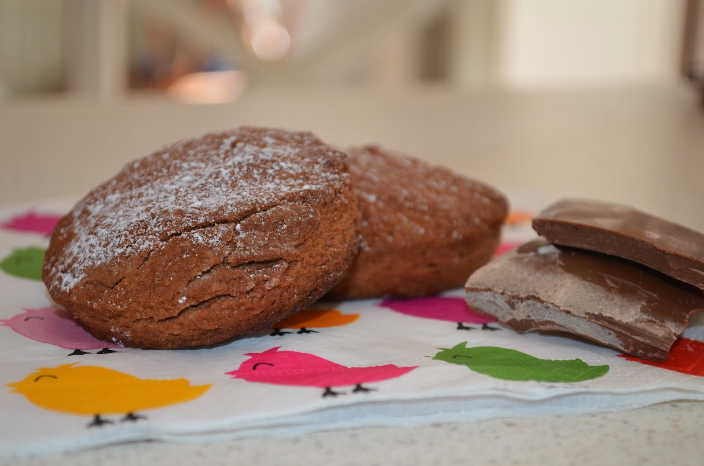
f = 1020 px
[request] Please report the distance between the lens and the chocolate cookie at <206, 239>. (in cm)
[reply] The depth is 20.6 centimeters.
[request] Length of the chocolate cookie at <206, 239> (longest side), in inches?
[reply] My estimate is 2.6 inches.
